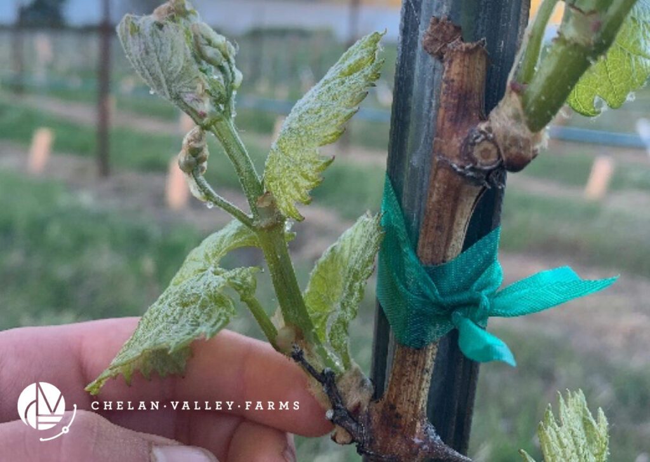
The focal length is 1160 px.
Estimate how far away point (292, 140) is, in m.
0.227
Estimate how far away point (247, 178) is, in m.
0.228
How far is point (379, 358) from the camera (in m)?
0.254
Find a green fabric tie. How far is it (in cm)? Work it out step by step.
Pixel: (461, 292)
Opposite edges: (379, 276), (611, 283)
Apparent span = √((611 - 379)² + (283 - 276)²) = 232 px
Physical span ≈ 4.5 cm
Depth = focal length × physical span / apparent span = 1160 × 4.5 / 232 = 22.5 cm
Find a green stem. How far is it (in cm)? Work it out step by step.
Pixel: (271, 240)
Opposite edges: (224, 121), (329, 367)
Apparent span = √((329 - 224)² + (367 - 121)²) = 267 px
Physical span ≈ 5.3 cm
Depth = focal length × physical span / apparent span = 1160 × 5.3 / 267 = 23.0 cm
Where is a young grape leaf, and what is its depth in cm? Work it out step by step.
Pixel: (320, 125)
Opposite edges: (275, 200), (376, 32)
Apparent span = √((376 - 275)² + (200 - 32)²) = 196 px
Physical span ≈ 3.8 cm
Depth = focal length × physical span / apparent span = 1160 × 3.8 / 196 = 22.5 cm
